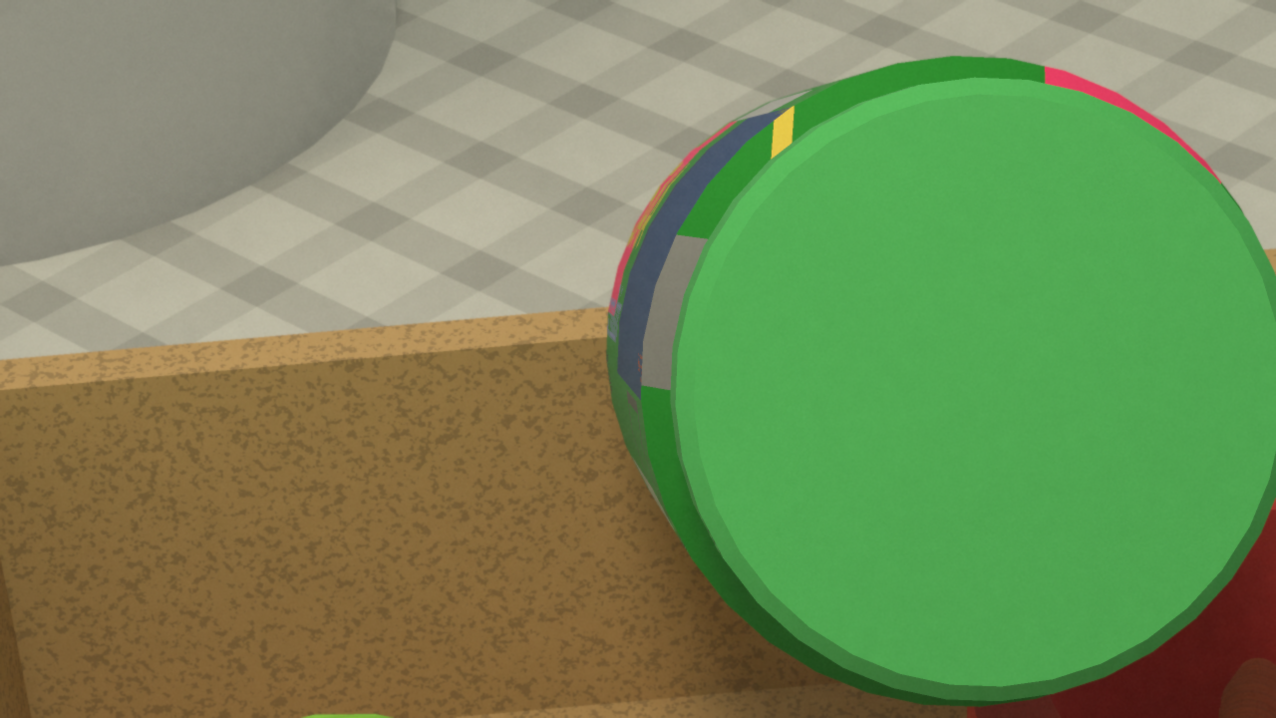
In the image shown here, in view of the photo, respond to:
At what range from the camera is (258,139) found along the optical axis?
0.769m

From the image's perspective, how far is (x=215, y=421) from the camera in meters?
0.580

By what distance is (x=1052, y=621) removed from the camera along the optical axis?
0.432 meters

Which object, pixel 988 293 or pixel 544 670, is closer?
pixel 988 293

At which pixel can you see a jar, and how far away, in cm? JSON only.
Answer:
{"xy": [952, 377], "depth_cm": 43.1}

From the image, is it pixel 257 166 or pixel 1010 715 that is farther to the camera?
pixel 257 166

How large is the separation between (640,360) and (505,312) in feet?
0.894

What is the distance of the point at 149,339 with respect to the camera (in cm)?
72.4

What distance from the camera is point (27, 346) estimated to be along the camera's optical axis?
0.725m

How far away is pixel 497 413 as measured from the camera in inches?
22.93

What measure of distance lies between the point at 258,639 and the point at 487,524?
0.142 feet

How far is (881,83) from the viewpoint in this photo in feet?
1.466

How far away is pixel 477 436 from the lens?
0.585 meters

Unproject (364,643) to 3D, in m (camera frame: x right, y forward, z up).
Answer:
(-0.045, 0.605, -0.046)

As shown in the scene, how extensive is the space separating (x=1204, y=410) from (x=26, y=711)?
0.244 meters

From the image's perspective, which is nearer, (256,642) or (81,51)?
(256,642)

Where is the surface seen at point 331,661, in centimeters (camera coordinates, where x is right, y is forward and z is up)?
(-5.0, 60.7, -5.0)

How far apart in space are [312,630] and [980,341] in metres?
0.201
